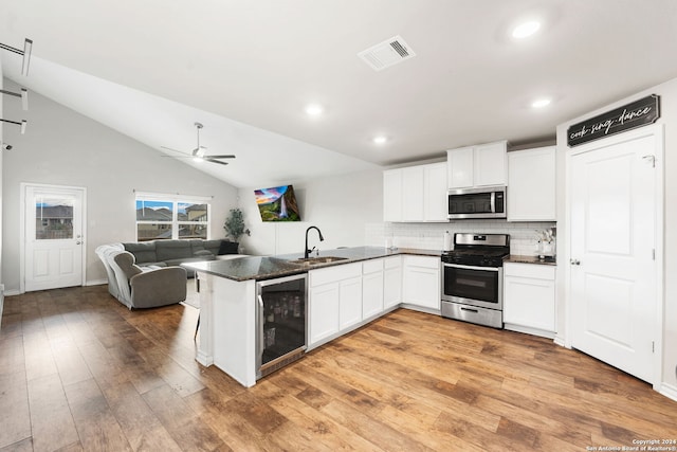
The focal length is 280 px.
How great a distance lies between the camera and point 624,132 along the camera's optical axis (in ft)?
8.25

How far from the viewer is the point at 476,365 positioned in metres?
2.66

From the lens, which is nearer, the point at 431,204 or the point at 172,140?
the point at 431,204

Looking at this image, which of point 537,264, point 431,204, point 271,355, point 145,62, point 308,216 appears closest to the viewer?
point 145,62

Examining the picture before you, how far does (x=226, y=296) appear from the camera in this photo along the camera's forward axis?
2.48 metres

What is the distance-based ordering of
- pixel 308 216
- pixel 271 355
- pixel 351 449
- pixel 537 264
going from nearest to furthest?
pixel 351 449 → pixel 271 355 → pixel 537 264 → pixel 308 216

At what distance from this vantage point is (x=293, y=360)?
8.95 ft

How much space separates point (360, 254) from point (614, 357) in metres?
2.69

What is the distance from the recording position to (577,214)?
296 cm

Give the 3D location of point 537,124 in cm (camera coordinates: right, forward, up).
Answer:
(222, 316, 113)

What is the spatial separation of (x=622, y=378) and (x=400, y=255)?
2.57 m

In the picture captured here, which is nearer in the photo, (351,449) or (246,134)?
(351,449)

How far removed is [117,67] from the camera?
2.09 metres

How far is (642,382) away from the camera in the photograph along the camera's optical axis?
2.38 metres

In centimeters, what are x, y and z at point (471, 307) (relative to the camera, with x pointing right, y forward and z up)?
(175, 374, -107)

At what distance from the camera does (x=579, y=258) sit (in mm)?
2939

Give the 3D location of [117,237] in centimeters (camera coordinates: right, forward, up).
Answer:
(-520, 670, -27)

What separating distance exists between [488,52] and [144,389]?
3.54 metres

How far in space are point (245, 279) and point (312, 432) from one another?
3.73 feet

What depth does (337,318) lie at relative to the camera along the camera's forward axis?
10.5ft

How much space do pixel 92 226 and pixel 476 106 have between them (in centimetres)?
775

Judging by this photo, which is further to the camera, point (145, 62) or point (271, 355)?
point (271, 355)

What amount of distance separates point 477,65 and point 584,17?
588 millimetres
